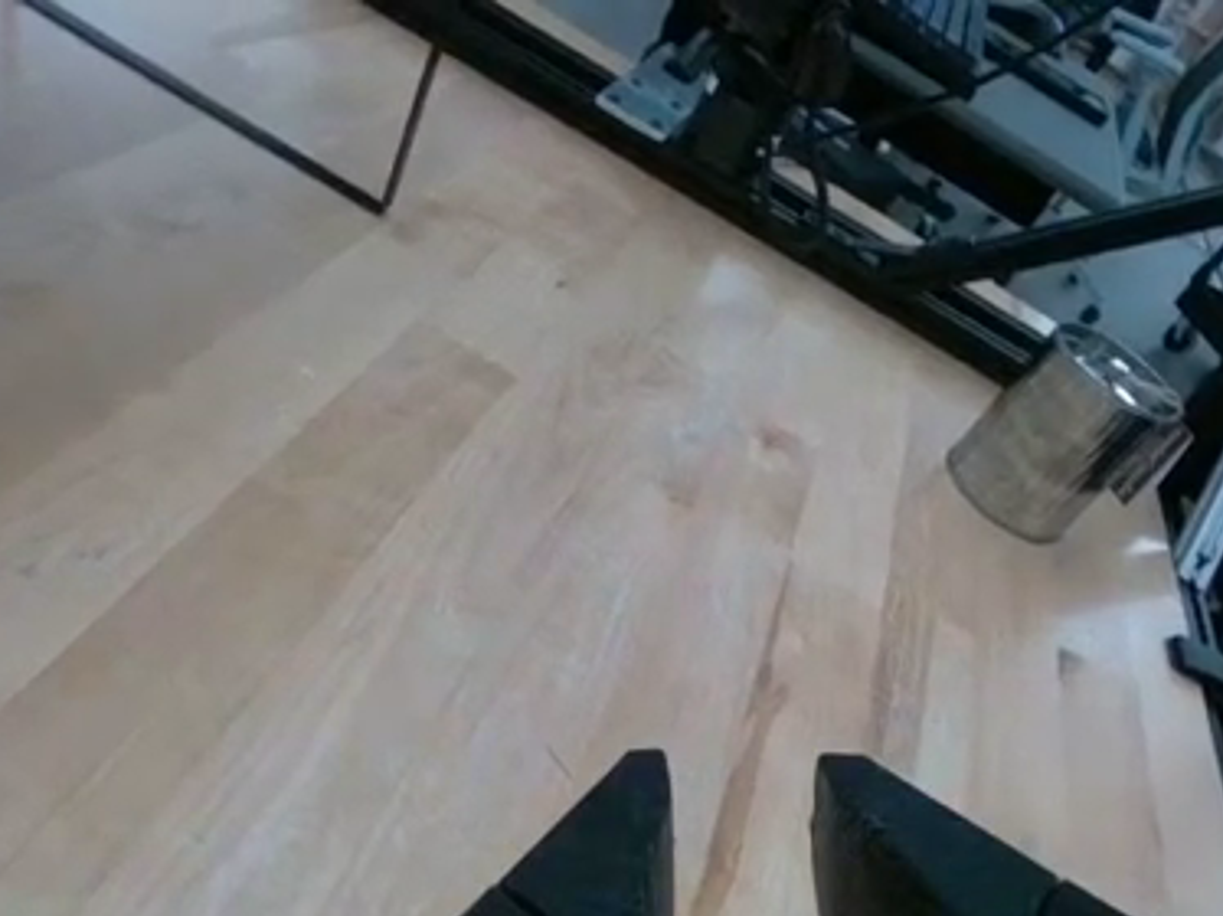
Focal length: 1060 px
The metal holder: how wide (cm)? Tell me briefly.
Just about 11.2 centimetres.
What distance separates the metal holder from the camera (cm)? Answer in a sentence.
I'd say 53.2 centimetres.
